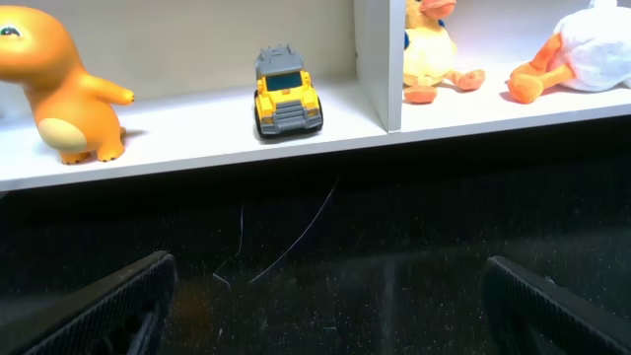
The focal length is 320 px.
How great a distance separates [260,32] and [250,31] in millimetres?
13

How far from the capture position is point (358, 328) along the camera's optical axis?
0.24m

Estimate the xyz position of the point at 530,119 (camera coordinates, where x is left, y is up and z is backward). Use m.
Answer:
(-0.206, 0.054, -0.294)

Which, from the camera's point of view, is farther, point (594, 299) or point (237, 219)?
point (237, 219)

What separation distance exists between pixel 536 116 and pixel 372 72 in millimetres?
160

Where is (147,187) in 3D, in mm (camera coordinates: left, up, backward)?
(227, -13, -449)

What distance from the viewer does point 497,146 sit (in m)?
0.45

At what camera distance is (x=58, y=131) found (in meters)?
0.28

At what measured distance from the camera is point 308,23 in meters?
0.42

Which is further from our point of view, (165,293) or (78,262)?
(78,262)

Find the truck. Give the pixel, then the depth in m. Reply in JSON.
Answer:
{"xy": [286, 91], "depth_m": 0.289}

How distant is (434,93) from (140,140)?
1.054 ft

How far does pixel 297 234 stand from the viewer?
341mm

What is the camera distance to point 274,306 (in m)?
0.27

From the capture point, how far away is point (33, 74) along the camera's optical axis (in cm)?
26.0

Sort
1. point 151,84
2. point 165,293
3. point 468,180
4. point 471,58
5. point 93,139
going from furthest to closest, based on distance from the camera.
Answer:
point 151,84
point 471,58
point 468,180
point 93,139
point 165,293

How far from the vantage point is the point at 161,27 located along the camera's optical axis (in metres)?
0.41

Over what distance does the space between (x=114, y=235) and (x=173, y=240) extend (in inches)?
3.10
